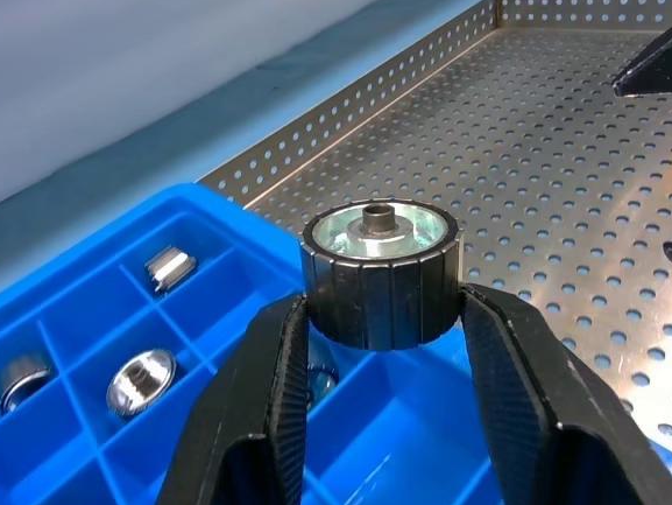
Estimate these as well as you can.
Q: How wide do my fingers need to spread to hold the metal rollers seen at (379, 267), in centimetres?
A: roughly 3 cm
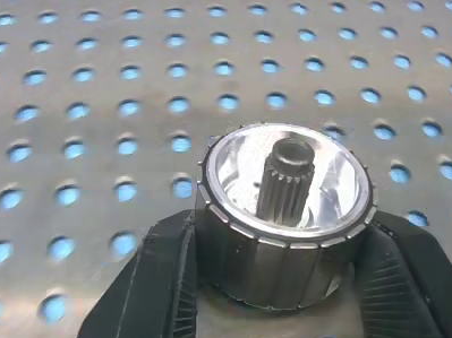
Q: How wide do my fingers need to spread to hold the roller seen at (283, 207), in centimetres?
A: roughly 3 cm
